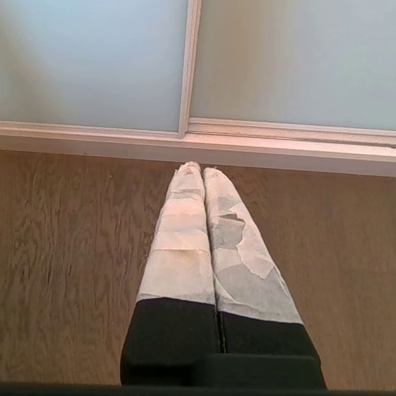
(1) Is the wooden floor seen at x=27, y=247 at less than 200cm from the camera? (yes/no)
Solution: yes
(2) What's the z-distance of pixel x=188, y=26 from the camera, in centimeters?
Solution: approximately 52.5cm
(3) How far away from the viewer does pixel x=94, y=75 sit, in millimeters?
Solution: approximately 617mm
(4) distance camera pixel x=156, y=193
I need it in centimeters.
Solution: approximately 78.2cm
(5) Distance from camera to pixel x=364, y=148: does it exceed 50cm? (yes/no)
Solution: yes
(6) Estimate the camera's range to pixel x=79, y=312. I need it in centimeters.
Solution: approximately 66.8cm
